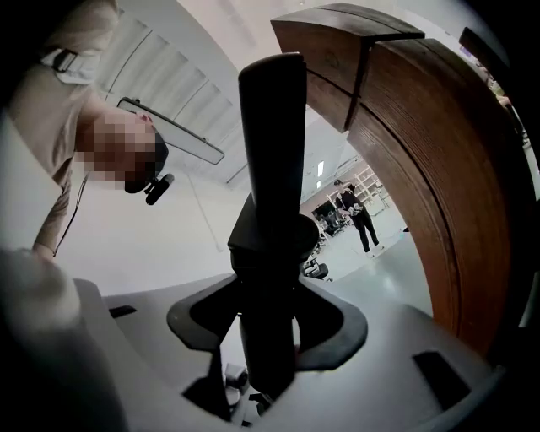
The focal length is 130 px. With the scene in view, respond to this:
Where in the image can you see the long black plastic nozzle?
(271, 170)

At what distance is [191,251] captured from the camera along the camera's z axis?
1078 mm

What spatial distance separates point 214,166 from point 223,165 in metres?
0.152

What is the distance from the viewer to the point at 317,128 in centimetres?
213.5

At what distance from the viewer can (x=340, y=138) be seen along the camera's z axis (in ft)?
9.816

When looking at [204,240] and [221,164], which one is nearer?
[204,240]

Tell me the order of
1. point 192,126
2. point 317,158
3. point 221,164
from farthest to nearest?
point 317,158
point 221,164
point 192,126

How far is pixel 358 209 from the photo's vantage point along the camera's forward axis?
7.601 ft

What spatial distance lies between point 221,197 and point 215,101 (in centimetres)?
143.0

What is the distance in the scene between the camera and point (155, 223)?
905 mm

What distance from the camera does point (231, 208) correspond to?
215.8cm

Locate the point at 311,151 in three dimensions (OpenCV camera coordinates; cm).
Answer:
(107.2, -162.4, 300.5)

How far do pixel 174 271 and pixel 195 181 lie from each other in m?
1.345

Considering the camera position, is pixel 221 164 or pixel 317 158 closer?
pixel 221 164

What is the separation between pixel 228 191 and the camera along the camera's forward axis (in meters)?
2.431

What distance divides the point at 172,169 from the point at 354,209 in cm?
320.9

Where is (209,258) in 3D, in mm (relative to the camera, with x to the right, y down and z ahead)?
(-618, 452, 1201)

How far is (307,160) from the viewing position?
3.387 m
